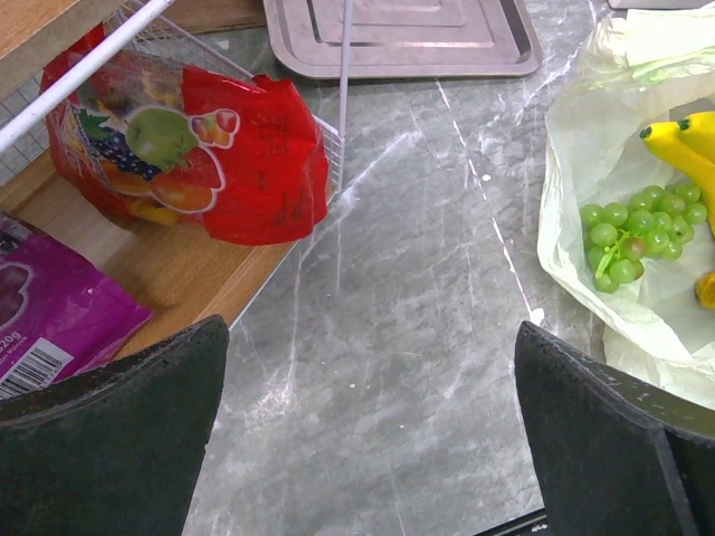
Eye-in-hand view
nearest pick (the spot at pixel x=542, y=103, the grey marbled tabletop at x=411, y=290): The grey marbled tabletop at x=411, y=290.
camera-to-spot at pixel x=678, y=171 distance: 0.37 meters.
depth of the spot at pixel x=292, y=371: 0.34 meters.
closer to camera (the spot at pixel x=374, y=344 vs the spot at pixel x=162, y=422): The spot at pixel x=162, y=422.
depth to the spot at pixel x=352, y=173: 0.40 meters.
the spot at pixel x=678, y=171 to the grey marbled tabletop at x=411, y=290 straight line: 0.24 meters.
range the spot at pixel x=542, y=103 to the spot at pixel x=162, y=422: 0.44 meters.
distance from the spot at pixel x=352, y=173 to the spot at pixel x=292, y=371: 0.17 meters.
